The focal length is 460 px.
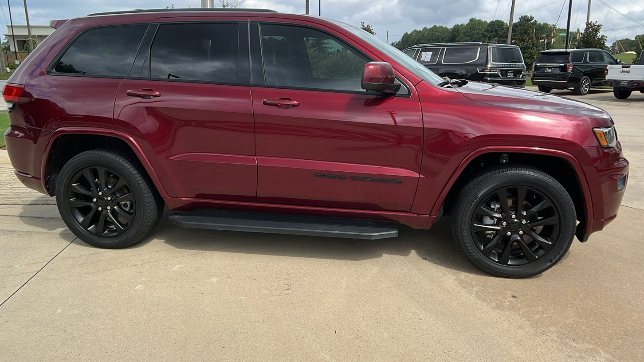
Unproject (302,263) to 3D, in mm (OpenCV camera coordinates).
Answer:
(-155, 659, 3670)

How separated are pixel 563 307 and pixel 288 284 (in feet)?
6.15

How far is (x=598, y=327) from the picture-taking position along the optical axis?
9.42 ft

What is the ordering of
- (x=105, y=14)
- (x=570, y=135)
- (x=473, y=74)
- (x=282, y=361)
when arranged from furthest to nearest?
(x=473, y=74)
(x=105, y=14)
(x=570, y=135)
(x=282, y=361)

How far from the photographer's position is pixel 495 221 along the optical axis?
3428 mm

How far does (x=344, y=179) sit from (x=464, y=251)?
3.48ft

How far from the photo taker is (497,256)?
350cm

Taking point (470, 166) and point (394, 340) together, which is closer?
point (394, 340)

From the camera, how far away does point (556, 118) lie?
3180 millimetres

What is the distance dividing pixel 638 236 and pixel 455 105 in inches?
98.8

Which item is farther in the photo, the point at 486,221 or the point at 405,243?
the point at 405,243

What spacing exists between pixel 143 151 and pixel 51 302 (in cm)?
124

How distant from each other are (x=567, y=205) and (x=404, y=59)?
1628 millimetres

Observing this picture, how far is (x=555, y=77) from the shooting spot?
18717 mm

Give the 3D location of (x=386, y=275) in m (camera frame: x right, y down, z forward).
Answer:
(0.49, 0.72, 3.49)

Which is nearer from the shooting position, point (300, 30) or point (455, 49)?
point (300, 30)

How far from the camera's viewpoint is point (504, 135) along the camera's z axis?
318 centimetres

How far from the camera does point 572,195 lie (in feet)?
11.6

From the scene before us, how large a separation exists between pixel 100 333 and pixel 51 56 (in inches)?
92.2

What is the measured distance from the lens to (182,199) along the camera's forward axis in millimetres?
3696

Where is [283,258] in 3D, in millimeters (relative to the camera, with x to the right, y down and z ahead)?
(-318, 634, 3749)

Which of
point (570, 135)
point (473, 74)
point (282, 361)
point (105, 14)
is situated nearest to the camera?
point (282, 361)

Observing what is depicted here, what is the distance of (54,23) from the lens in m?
4.09
